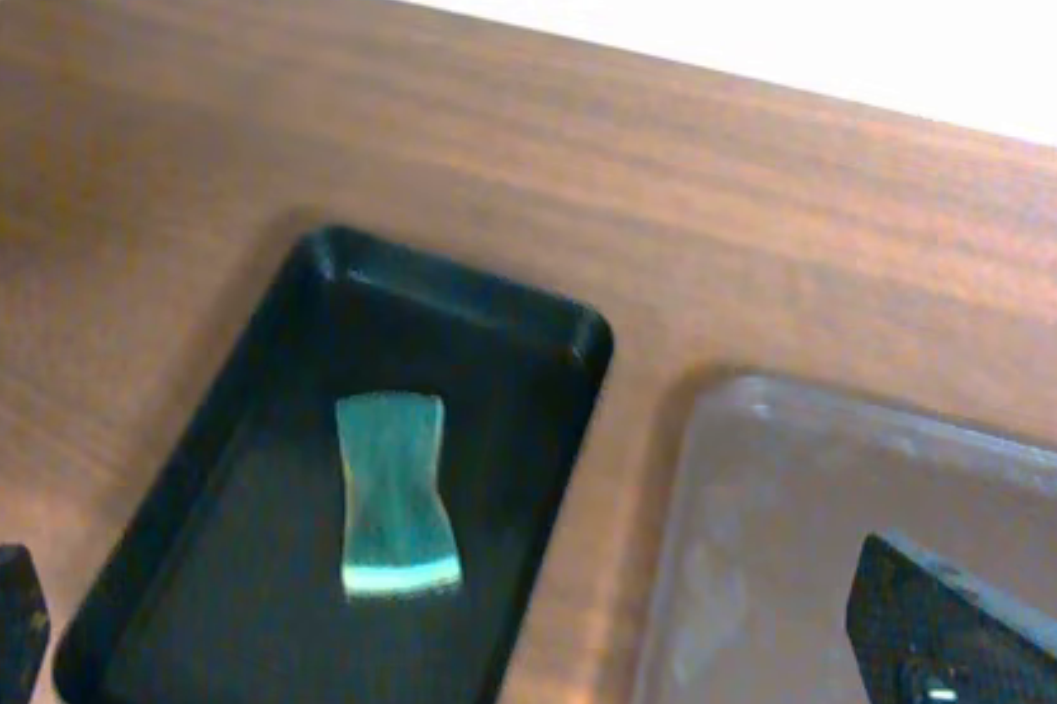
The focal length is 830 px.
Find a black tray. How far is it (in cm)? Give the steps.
Location: (452, 596)
Opposite edges: (171, 460), (534, 581)
Size in the image = √((534 - 171)² + (581 - 460)²) = 383 px
True size ≈ 19.1 cm
Distance = focal length · true size / size in the image = 830 · 19.1 / 383 = 41.4 cm
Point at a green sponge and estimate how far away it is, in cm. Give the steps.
Location: (396, 500)
Opposite edges: (394, 390), (401, 595)
Size in the image = √((401 - 394)² + (595 - 390)²) = 205 px
True size ≈ 10.0 cm
Distance = focal length · true size / size in the image = 830 · 10.0 / 205 = 40.5 cm
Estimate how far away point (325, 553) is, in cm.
41.6
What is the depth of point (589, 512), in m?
0.43
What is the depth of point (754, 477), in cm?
43.4
